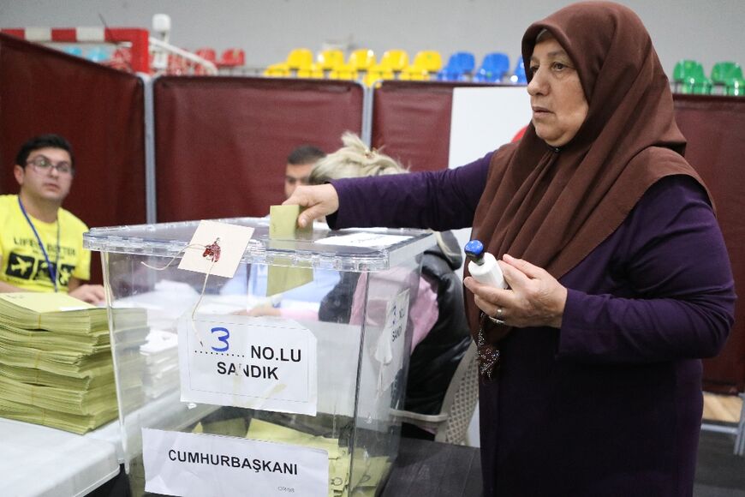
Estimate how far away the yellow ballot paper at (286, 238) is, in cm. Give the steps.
Edge pixels: (292, 204), (289, 291)
Real span ≈ 11.7 cm
Apparent span = √((292 - 289)² + (291 - 204)²) = 87 px
Focal length ≈ 560 px
Distance from the camera = focal length × real span / apparent span = 560 × 11.7 / 87 = 75.3 cm
